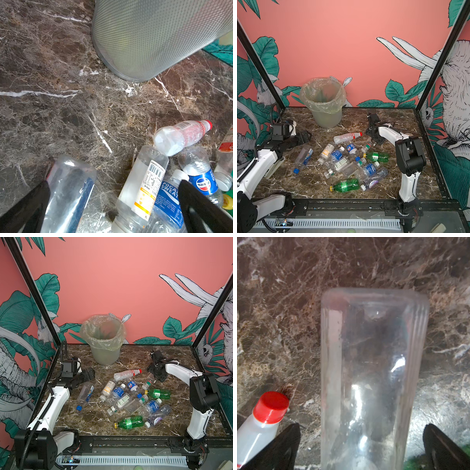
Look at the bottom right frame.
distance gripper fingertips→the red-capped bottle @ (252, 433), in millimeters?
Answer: 120 mm
